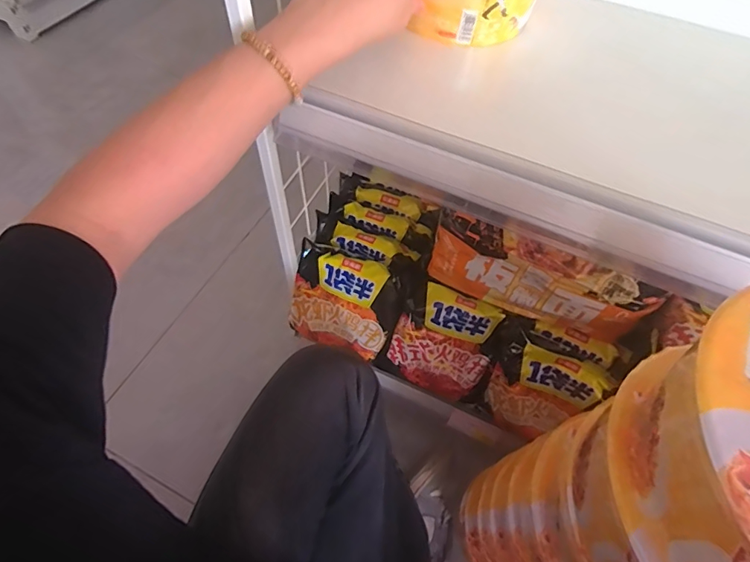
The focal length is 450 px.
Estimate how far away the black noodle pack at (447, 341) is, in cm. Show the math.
Edges: (398, 319), (491, 364)
Actual size ≈ 13.8 cm
Size in pixels = √((491 - 398)² + (364 - 319)²) = 103 px
Depth = focal length · actual size / size in pixels = 450 · 13.8 / 103 = 60.3 cm
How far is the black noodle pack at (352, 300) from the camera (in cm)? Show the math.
Edges: (294, 281), (399, 317)
Actual size ≈ 15.3 cm
Size in pixels = √((399 - 294)² + (317 - 281)²) = 111 px
Depth = focal length · actual size / size in pixels = 450 · 15.3 / 111 = 62.0 cm
